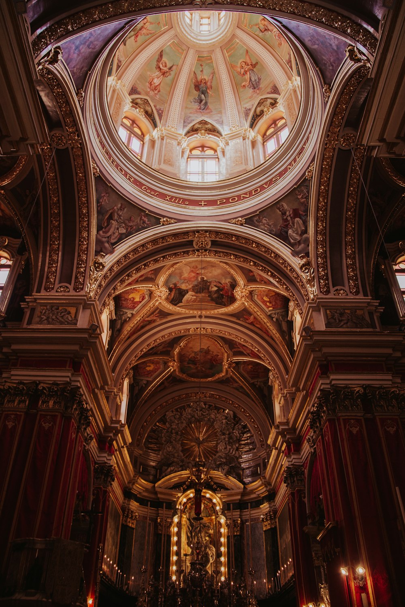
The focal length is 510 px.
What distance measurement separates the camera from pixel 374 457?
1020 centimetres

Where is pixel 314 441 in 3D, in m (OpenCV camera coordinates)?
(2.68, 3.32, 12.12)

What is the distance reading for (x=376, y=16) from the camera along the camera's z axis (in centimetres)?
753

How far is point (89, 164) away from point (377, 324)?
8194 mm

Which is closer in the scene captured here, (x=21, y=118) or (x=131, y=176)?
(x=21, y=118)

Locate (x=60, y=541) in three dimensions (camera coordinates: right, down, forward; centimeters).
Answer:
(-212, 357, 757)

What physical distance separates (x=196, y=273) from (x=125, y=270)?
2.82 m

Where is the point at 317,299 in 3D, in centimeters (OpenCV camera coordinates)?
(288, -11, 1266)

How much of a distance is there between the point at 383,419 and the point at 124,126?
11828mm

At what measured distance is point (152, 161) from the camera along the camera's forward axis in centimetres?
1630

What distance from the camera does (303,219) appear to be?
13844mm

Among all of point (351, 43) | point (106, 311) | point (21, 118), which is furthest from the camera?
point (106, 311)

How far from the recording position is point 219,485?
20047 millimetres

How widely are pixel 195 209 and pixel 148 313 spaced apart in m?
4.05

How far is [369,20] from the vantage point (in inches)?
302

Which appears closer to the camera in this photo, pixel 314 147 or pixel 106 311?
pixel 314 147

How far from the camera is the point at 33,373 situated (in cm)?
1125

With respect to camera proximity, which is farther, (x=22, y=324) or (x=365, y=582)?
(x=22, y=324)

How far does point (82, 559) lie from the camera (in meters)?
7.66

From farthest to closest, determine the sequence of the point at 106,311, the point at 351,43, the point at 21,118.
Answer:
the point at 106,311 > the point at 351,43 > the point at 21,118

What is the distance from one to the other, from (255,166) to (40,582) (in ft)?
41.1

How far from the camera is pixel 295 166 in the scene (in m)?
13.9

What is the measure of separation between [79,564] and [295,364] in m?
7.08
